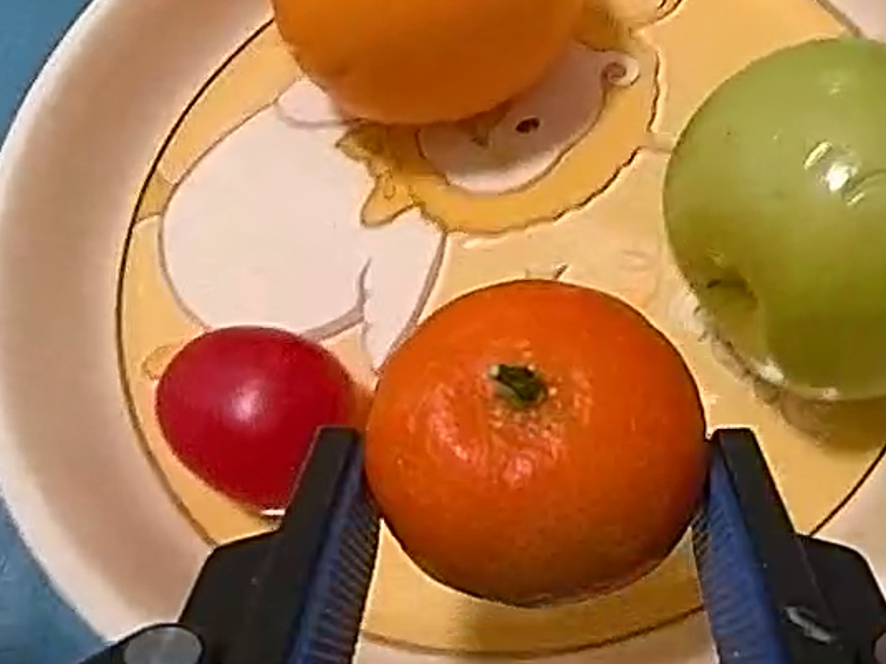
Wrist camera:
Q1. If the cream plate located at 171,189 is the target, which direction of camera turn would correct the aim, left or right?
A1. left

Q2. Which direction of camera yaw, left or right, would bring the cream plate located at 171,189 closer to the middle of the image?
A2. left

